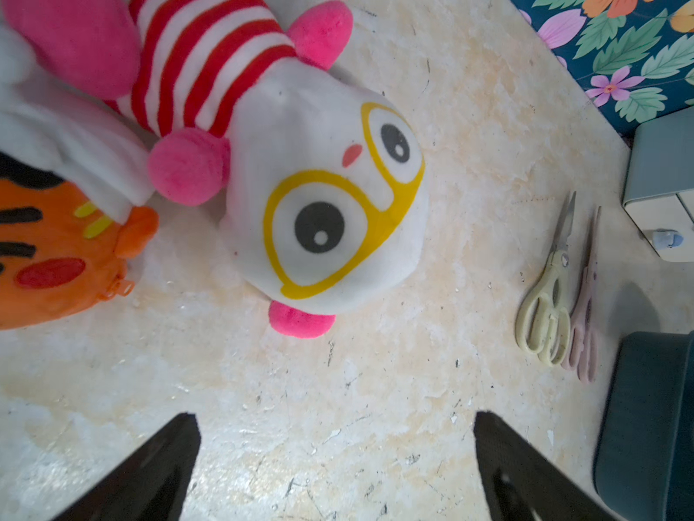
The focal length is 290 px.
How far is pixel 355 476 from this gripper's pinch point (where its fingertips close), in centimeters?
15.5

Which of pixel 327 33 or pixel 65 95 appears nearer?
pixel 65 95

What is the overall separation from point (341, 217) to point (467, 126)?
22.4 centimetres

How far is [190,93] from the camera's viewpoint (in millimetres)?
120

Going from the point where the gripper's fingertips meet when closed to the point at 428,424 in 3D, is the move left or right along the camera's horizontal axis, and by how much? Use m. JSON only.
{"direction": "right", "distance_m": 0.071}

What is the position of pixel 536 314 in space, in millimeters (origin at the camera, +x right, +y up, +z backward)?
(206, -55, -320)

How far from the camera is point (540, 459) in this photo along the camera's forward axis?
0.073m

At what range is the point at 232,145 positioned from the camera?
0.418 feet

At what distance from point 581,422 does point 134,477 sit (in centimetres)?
47.2

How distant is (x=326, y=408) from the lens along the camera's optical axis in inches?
8.12

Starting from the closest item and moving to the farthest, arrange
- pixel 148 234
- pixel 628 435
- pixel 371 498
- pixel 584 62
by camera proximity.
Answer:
pixel 148 234 → pixel 371 498 → pixel 628 435 → pixel 584 62

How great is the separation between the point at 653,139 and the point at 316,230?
1.859ft

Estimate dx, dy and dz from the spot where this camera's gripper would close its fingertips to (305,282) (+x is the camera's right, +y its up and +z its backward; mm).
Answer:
(-18, 42, -38)

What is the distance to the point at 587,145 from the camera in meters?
0.393

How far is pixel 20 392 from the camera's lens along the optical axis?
134 millimetres

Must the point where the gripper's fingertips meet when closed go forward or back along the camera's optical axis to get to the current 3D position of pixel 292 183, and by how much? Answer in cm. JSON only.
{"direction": "forward", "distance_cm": 2.6}

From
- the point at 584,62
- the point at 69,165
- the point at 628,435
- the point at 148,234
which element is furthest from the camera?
the point at 584,62

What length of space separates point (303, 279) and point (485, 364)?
0.234 metres

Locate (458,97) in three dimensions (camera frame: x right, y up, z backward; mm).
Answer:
(106, 145, -280)

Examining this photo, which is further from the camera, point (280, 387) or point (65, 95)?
point (280, 387)

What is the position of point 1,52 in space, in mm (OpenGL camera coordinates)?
(-102, 58, -84)

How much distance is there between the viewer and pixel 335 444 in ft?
0.683

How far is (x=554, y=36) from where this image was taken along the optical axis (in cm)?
37.4

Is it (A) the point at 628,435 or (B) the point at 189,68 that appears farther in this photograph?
(A) the point at 628,435

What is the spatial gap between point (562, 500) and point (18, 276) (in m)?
0.173

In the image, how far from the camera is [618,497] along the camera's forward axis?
0.343 m

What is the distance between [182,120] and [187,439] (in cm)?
11.8
